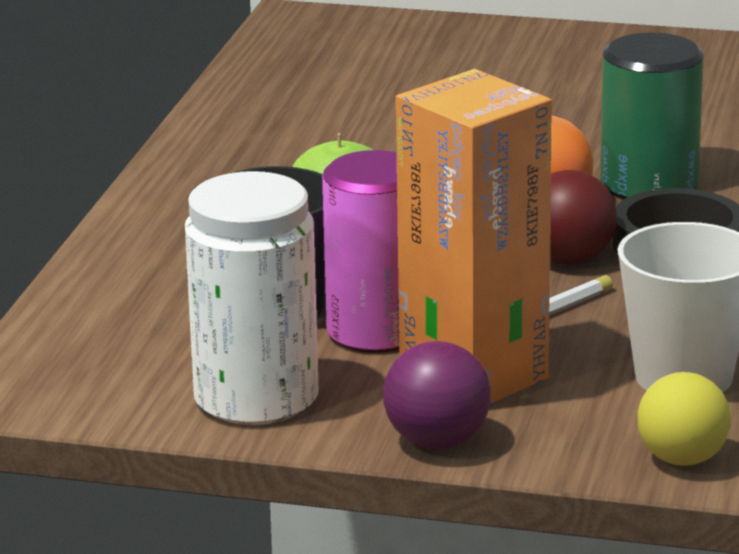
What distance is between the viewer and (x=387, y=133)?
6.973 ft

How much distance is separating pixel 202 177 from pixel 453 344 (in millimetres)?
452

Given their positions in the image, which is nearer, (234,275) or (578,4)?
(234,275)

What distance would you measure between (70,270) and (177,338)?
136mm

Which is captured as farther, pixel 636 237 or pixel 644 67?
pixel 644 67

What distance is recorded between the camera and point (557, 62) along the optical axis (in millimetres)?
2258

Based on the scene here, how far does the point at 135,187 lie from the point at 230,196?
38.4 cm

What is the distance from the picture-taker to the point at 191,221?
1.663 metres

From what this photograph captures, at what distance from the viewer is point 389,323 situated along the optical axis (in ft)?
5.819

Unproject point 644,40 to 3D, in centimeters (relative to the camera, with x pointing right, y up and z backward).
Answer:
(20.4, 17.6, -199.3)

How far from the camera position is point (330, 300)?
5.860 ft

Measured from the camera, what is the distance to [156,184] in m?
2.044

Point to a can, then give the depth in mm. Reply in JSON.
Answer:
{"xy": [650, 114], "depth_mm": 1961}

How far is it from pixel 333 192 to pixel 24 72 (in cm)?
243.2

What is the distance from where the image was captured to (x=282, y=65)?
2263 mm

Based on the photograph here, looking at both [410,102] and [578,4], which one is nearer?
[410,102]

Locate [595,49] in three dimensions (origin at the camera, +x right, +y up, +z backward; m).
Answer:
(0.192, 0.194, -2.283)

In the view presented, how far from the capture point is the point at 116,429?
5.569 feet
